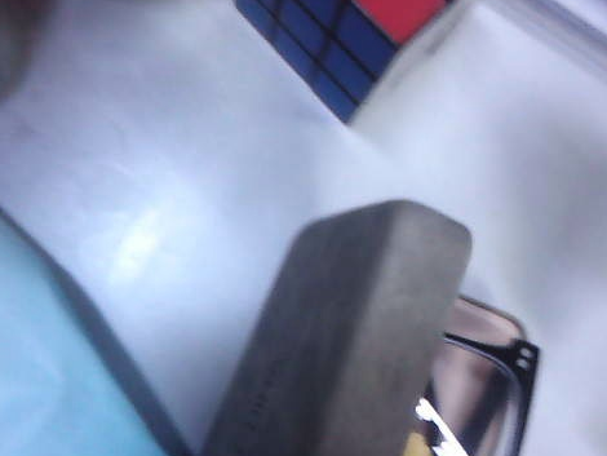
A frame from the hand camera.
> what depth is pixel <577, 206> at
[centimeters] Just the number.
20.5
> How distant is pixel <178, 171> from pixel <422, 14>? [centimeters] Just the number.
8.9
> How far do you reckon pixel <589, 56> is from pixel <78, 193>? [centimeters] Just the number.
18.2
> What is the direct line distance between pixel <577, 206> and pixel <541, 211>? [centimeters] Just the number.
1.3
